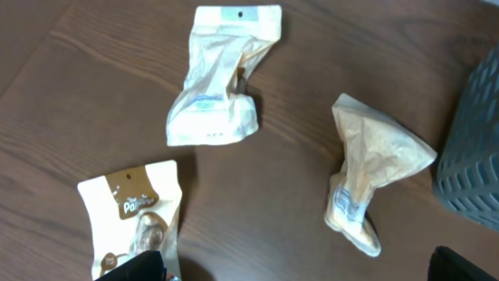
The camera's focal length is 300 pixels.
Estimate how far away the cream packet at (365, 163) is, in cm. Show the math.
Physical size: about 17.1 cm
Edges: (328, 226), (392, 118)
Size in pixels = sqrt((392 - 328)^2 + (226 - 118)^2) = 126 px
Depth = focal length * physical size / size in pixels = 300 * 17.1 / 126 = 40.7 cm
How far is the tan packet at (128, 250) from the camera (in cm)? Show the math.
Physical size: about 11.2 cm
Edges: (94, 256), (176, 242)
Size in pixels = sqrt((176 - 94)^2 + (256 - 242)^2) = 83 px
Depth = focal length * physical size / size in pixels = 300 * 11.2 / 83 = 40.5 cm
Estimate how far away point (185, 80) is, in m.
0.455
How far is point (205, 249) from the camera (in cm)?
39.6
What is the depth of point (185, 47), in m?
0.469
